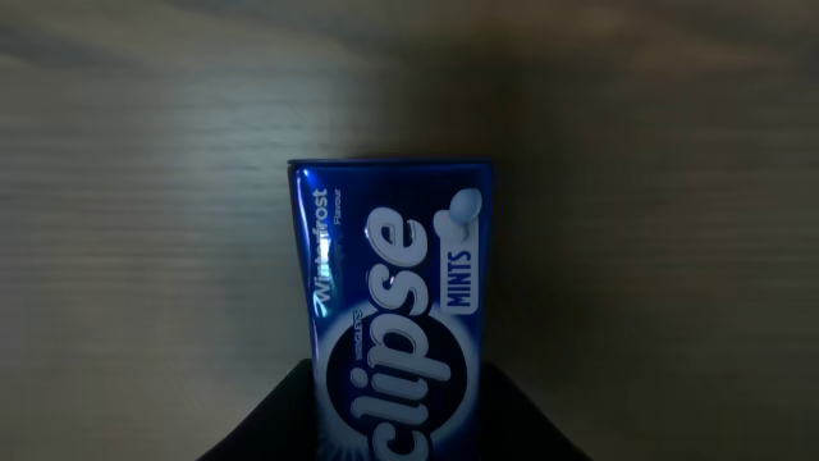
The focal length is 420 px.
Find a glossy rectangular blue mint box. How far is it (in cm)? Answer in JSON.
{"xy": [390, 215], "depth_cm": 7.1}
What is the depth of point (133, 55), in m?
0.104
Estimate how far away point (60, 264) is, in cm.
11.6
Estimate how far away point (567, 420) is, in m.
0.128
